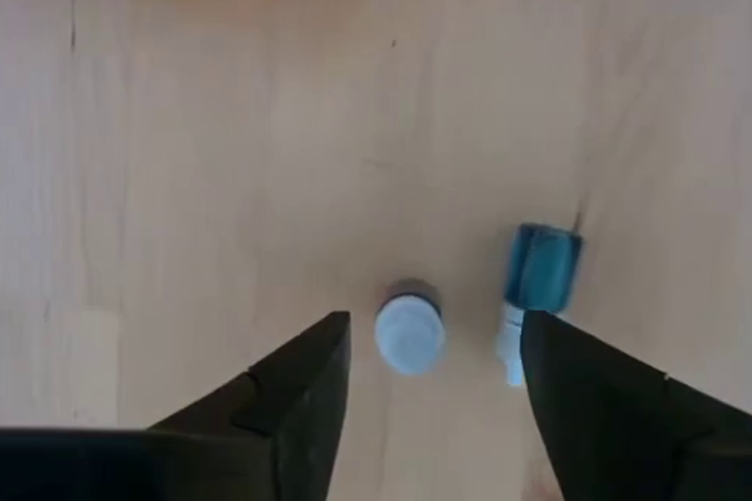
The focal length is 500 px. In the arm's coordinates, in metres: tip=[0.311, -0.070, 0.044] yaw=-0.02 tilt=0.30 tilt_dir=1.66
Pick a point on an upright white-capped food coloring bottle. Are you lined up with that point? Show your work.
Upright white-capped food coloring bottle: pixel (409, 334)
Spot straight below the gripper: (421, 325)
Offset right in the image ≈ -0.003 m
Offset up in the image ≈ -0.002 m
Image right, in the arm's axes = (cos(yaw), sin(yaw)) = (cos(-0.02), sin(-0.02)) = (1.000, -0.020)
Image up, in the arm's axes = (-sin(yaw), cos(yaw)) = (0.020, 1.000)
Move = offset right × image right + offset up × image up = -0.003 × (1.000, -0.020) + (-0.002) × (0.020, 1.000) = (-0.003, -0.002) m
Target = tip + move = (0.311, -0.070) + (-0.003, -0.002) = (0.308, -0.072) m
Distance to move = √((-0.003)² + (-0.002)²) = 0.004 m
Lined up (within 0.02 m)? 0.004 < 0.02, so yes
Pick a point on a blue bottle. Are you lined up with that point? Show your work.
Blue bottle: pixel (545, 269)
Spot straight below the gripper: (421, 325)
Offset right in the image ≈ 0.034 m
Offset up in the image ≈ 0.012 m
Image right, in the arm's axes = (cos(yaw), sin(yaw)) = (cos(-0.02), sin(-0.02)) = (1.000, -0.020)
Image up, in the arm's axes = (-sin(yaw), cos(yaw)) = (0.020, 1.000)
Move = offset right × image right + offset up × image up = 0.034 × (1.000, -0.020) + 0.012 × (0.020, 1.000) = (0.034, 0.011) m
Target = tip + move = (0.311, -0.070) + (0.034, 0.011) = (0.345, -0.059) m
Distance to move = √(0.034² + 0.011²) = 0.036 m
Lined up (within 0.02 m)? 0.036 ≥ 0.02, so no
